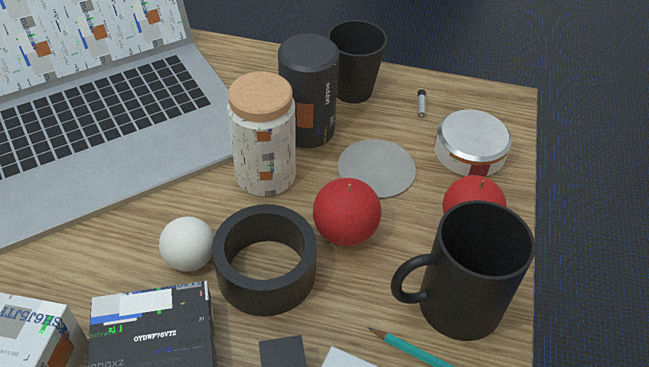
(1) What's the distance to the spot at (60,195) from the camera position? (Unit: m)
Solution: 0.649 meters
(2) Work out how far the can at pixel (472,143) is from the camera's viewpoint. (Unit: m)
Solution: 0.686 meters
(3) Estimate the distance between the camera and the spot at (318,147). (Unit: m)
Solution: 0.723 meters
